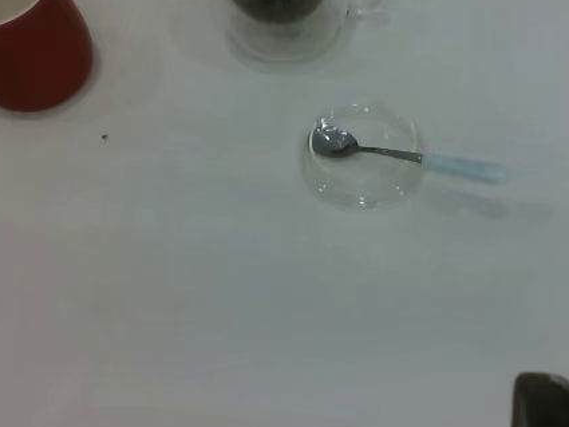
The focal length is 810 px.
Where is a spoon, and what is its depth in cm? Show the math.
Position in the image: (331, 141)
Endpoints: (312, 137), (501, 181)
Apparent size = √((501 − 312)² + (181 − 137)²) = 194 px
Real size ≈ 13.4 cm
Depth = focal length × real size ÷ apparent size = 810 × 13.4 ÷ 194 = 55.9 cm
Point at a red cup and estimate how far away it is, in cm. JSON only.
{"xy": [15, 32], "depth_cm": 53.8}
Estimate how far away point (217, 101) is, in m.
0.601
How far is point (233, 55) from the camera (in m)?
0.623
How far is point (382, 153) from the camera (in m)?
0.568
